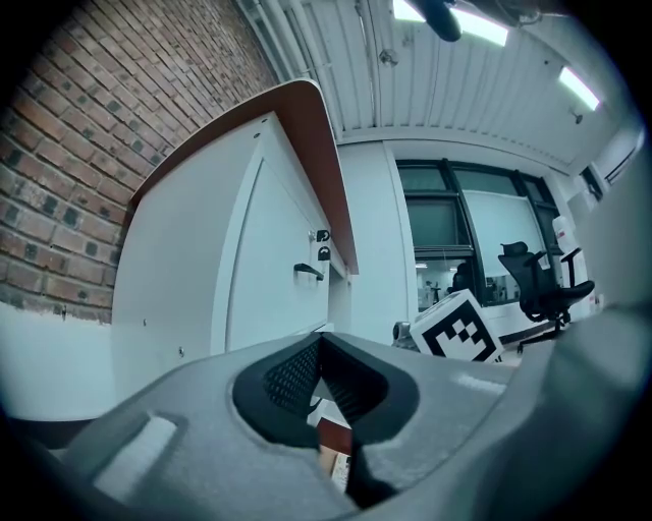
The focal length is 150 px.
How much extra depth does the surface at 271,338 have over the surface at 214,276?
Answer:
About 5.2 centimeters
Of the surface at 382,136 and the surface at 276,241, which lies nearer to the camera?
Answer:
The surface at 276,241
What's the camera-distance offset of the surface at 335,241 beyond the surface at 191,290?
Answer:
About 46.4 centimeters
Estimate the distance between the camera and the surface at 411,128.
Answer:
About 168.9 centimeters
